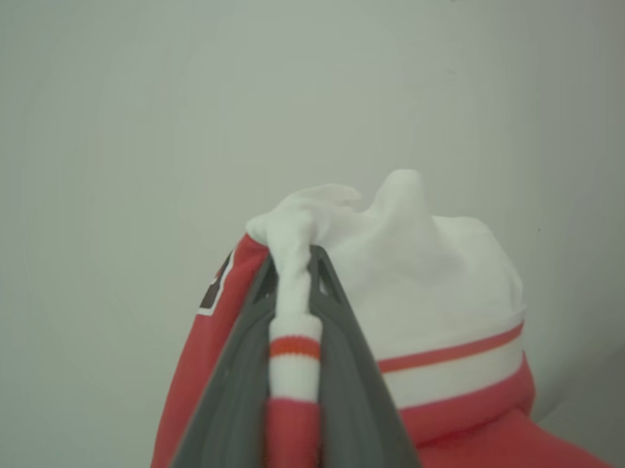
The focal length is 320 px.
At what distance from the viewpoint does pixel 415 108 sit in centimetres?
51.6

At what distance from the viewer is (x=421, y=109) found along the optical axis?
1.704ft

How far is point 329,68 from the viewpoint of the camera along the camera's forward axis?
1.549 feet

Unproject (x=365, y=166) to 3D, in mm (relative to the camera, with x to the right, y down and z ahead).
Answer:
(78, -100, 480)

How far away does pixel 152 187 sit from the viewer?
1.204 feet

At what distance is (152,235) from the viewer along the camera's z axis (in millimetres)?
364

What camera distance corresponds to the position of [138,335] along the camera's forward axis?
0.353 metres

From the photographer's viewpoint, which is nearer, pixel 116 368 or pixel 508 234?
pixel 116 368

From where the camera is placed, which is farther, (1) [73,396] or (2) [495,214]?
(2) [495,214]

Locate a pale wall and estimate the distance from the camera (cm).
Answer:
(68, 130), 34.0 cm

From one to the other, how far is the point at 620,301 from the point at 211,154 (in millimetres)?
908

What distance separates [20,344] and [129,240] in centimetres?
16.1

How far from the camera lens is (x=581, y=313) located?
2.162ft

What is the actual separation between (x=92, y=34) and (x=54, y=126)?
12.0 centimetres

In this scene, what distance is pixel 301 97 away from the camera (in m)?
0.454

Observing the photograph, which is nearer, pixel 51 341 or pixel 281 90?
pixel 51 341

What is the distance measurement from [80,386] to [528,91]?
0.831 m

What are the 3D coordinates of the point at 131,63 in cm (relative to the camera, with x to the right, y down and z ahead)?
(-22.0, -21.0, 37.4)
